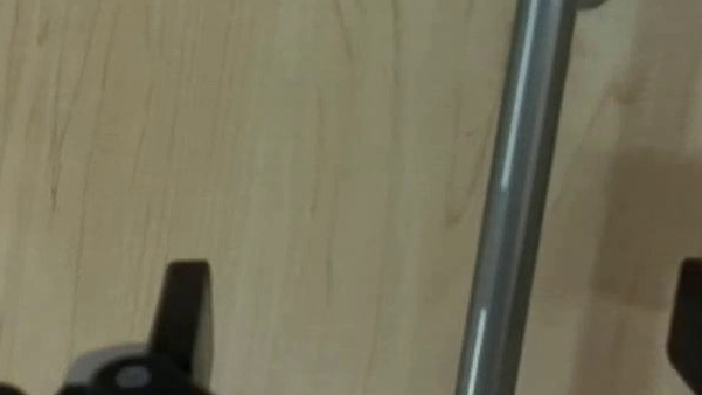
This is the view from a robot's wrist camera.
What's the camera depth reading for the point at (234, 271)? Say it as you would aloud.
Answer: two hundred forty-five millimetres
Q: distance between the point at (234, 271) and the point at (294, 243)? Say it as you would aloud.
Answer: twenty-three millimetres
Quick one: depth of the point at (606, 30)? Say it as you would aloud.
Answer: one hundred ninety-nine millimetres
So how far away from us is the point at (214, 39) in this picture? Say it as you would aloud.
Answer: two hundred fifty-four millimetres
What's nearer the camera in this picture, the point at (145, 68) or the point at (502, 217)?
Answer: the point at (502, 217)
